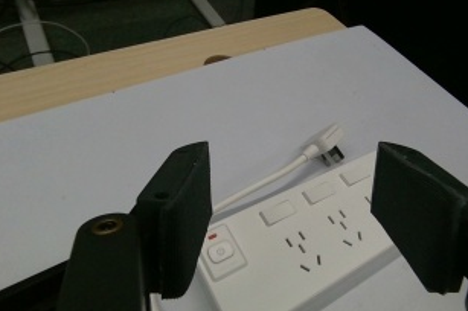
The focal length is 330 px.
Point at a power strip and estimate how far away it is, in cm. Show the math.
Location: (290, 252)
Endpoints: (278, 195), (327, 302)
Size in pixels = √((327 − 278)² + (302 − 195)²) = 118 px
True size ≈ 9.4 cm
Distance from the camera = focal length × true size / size in pixels = 330 × 9.4 / 118 = 26.3 cm
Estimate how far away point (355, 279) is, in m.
0.274
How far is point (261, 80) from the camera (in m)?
0.408
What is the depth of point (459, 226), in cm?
7.3
